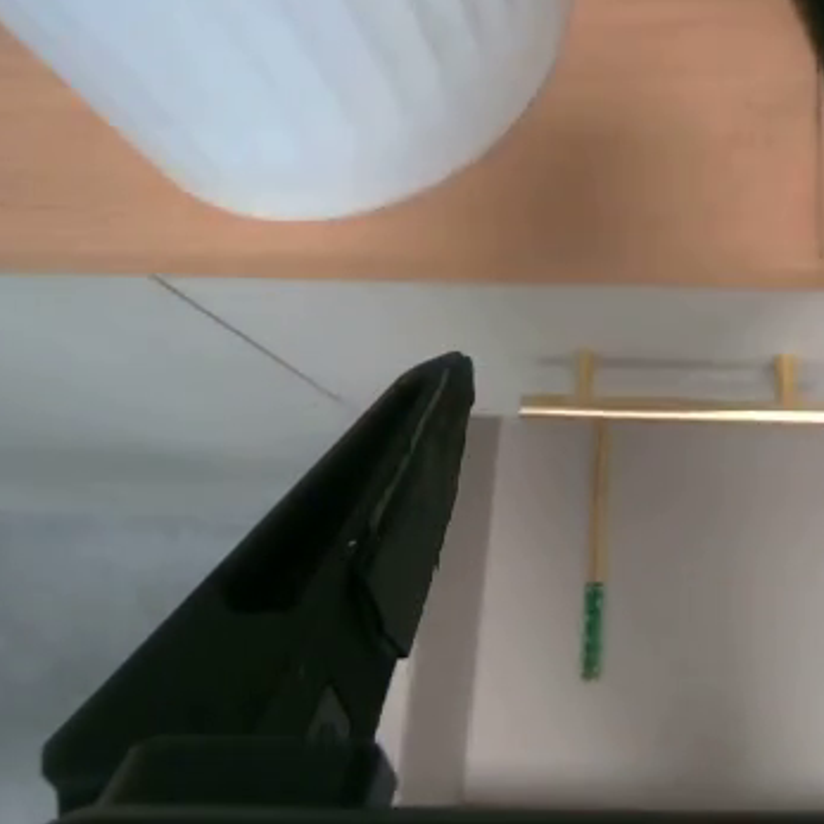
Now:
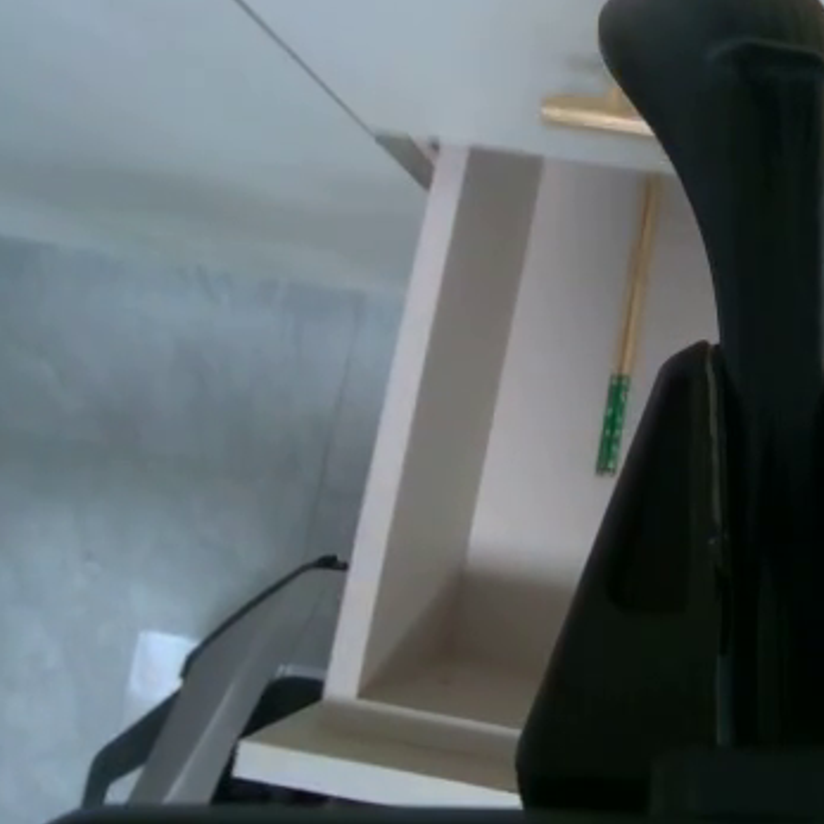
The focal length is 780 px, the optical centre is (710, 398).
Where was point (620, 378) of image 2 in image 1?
[595, 586]
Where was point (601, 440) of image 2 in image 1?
[582, 647]
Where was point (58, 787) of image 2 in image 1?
out of view
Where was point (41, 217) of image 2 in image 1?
[10, 493]
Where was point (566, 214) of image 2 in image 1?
[528, 442]
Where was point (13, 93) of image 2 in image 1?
[23, 418]
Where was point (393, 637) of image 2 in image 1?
out of view
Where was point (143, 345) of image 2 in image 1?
[102, 596]
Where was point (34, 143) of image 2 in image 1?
[28, 446]
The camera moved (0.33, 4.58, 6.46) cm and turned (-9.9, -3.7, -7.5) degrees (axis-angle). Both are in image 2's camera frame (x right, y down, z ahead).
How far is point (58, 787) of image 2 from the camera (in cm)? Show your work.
In image 1: out of view, so can't triangulate
Estimated depth ≈ 98.5 cm
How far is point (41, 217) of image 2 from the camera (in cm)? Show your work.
In image 1: (10, 493)
Lens distortion: small
Without the rotation = (10, 493) rotated by (9.9, 3.7, 7.5) degrees = (96, 272)
Parallax in x = 96 - 41 = 55 px
Pixels from centre = 96 - 710 = -614 px
Depth = (focal length × move right - pixels from centre × move ahead) / parallax = (780 × 0.33 - (-614) × 6.46) / 55 = (257.4 - (-3966.44)) / 55 = 4223.84 / 55 = 76.8 cm
